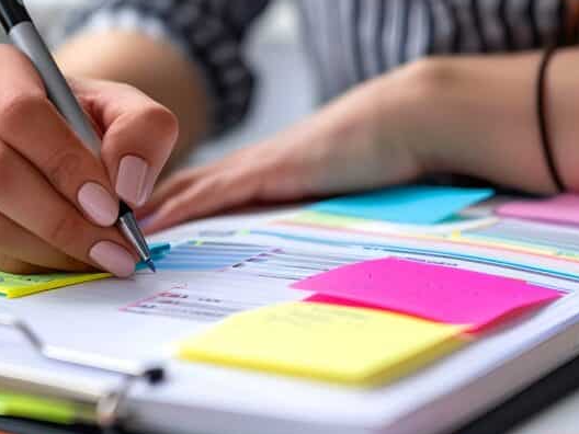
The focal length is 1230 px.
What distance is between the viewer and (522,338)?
0.39m

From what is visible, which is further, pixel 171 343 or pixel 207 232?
pixel 207 232

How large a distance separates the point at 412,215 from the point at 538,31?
9.9 inches

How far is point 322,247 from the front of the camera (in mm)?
526

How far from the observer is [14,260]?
488 mm

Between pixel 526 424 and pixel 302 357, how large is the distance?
0.07 metres

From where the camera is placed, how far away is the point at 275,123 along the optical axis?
1465 mm

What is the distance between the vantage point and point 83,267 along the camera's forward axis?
19.3 inches

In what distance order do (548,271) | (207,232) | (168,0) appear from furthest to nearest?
(168,0) > (207,232) > (548,271)

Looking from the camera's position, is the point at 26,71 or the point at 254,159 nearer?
the point at 26,71

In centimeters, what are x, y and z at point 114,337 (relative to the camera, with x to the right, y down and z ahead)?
(-6, 4, 39)

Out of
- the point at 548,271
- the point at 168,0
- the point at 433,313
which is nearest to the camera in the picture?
the point at 433,313

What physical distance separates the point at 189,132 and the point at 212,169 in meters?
0.22

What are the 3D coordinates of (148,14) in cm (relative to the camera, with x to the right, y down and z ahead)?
(-10, -15, 90)

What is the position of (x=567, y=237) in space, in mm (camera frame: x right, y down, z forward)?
(124, 9, 558)

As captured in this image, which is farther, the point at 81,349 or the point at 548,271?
the point at 548,271

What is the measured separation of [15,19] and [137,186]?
9cm

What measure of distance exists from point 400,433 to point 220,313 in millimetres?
108

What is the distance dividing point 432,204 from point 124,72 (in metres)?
0.27

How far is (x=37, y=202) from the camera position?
0.48m

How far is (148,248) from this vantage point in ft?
1.66

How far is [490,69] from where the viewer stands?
2.28 feet

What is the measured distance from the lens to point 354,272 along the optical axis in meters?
0.46
